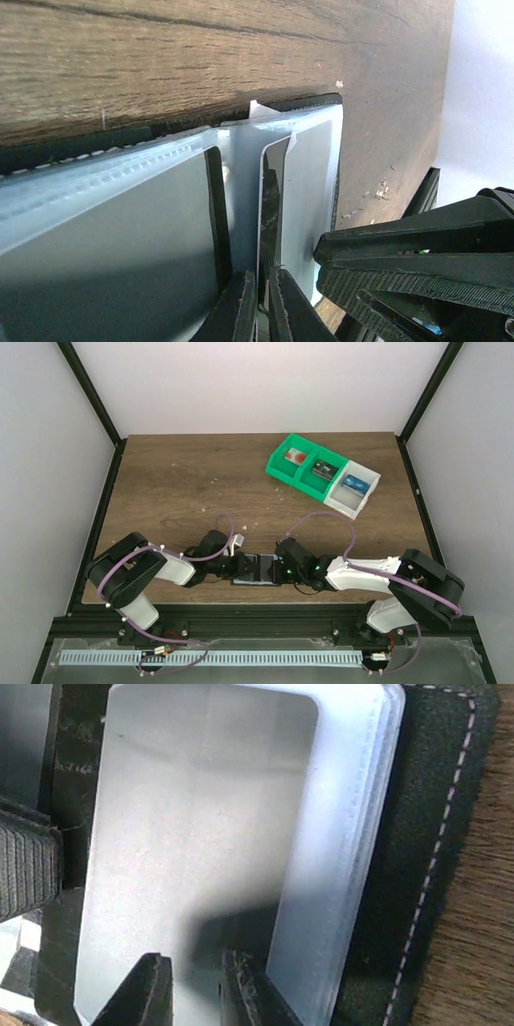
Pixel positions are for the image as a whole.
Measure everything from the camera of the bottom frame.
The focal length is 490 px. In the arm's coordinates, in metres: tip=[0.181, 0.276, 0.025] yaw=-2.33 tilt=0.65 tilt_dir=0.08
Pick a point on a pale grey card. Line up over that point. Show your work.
Pale grey card: at (192, 845)
Where the gripper would land: (202, 980)
Error right in the image ≈ -0.001 m
Error up in the image ≈ 0.027 m
Image right, in the arm's axes = (cos(yaw), sin(yaw)) = (cos(-2.33), sin(-2.33)) = (-0.688, -0.725)
Image up, in the arm's axes = (-sin(yaw), cos(yaw)) = (0.725, -0.688)
Move = error right × image right + error up × image up = -0.001 × (-0.688, -0.725) + 0.027 × (0.725, -0.688) = (0.020, -0.018) m
New position = tip + move = (0.181, 0.276) + (0.020, -0.018) = (0.201, 0.258) m
Length of the move = √(0.020² + (-0.018)²) = 0.027 m
Lined up already (within 0.02 m)? 0.027 ≥ 0.02, so no
